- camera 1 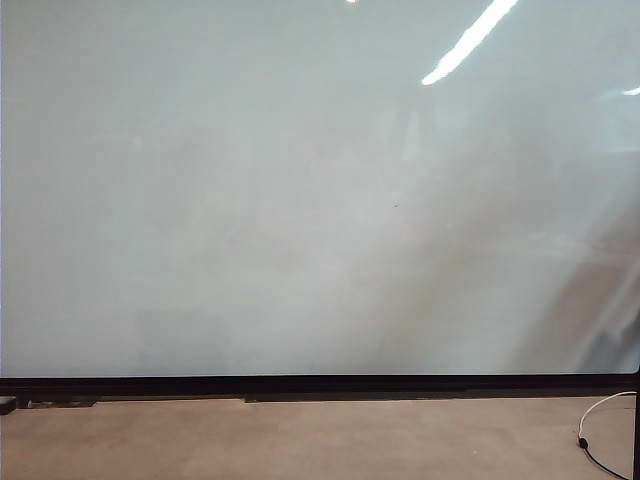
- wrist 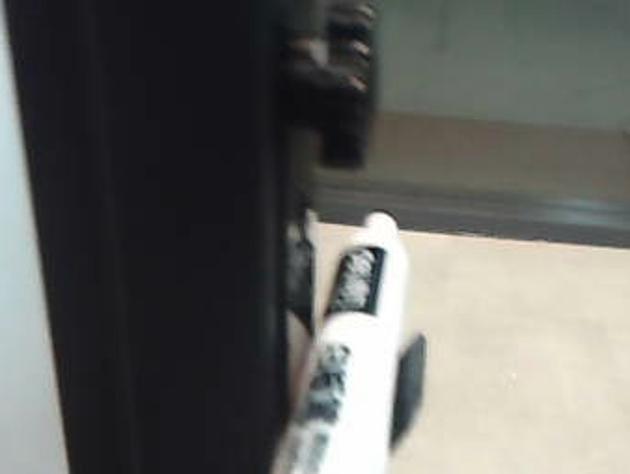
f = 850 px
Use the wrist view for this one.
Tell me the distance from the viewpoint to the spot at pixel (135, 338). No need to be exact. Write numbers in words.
Eleven centimetres.
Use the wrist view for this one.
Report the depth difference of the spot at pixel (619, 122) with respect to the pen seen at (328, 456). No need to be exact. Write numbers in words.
One hundred sixty-two centimetres.
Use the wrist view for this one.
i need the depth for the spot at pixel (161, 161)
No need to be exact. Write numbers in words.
Ten centimetres.
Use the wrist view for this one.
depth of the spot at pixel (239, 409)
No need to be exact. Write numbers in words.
Eleven centimetres.
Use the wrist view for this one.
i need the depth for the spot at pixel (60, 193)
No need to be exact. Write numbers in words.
Eleven centimetres.
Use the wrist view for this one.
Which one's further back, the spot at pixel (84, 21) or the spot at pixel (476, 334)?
The spot at pixel (476, 334).
